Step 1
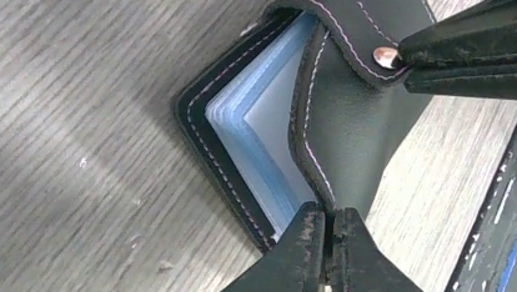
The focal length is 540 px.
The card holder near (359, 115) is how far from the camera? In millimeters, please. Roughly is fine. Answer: 150 millimeters
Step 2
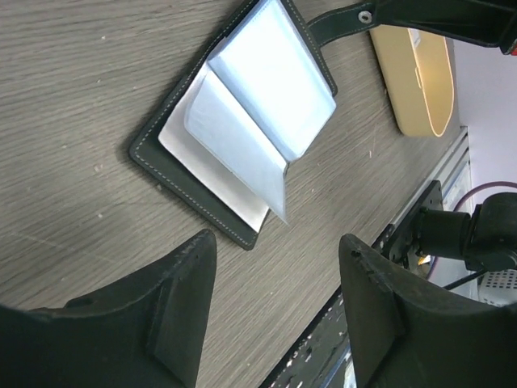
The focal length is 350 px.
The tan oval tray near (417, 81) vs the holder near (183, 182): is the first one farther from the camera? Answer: Yes
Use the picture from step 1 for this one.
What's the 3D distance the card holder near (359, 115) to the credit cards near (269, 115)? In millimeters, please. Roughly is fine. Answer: 26 millimeters
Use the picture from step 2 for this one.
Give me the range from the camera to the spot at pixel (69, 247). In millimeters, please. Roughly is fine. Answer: 166 millimeters
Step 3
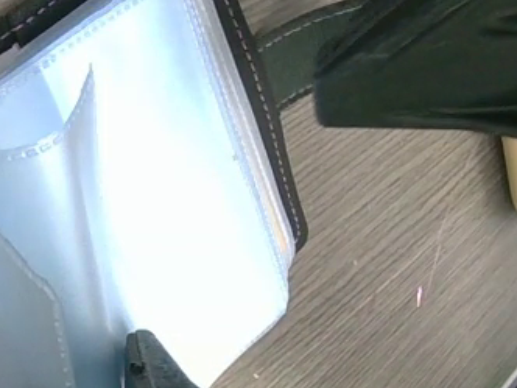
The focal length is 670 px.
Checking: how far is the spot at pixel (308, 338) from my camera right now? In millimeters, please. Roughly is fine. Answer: 228 millimeters
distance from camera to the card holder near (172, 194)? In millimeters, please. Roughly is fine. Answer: 148 millimeters
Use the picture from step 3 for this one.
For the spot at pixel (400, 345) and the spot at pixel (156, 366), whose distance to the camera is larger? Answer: The spot at pixel (400, 345)
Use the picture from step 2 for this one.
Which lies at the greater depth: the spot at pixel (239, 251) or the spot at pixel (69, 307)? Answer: The spot at pixel (239, 251)
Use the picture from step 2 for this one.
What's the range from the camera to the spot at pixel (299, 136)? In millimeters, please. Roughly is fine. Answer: 259 millimeters
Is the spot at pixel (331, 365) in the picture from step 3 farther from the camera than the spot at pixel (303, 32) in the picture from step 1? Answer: Yes
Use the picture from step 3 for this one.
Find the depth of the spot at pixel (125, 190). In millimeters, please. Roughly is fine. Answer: 138 millimeters
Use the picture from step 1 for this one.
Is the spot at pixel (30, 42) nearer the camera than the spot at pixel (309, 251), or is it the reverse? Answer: The spot at pixel (309, 251)
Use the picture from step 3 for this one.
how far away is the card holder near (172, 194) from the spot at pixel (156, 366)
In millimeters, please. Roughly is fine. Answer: 47 millimeters
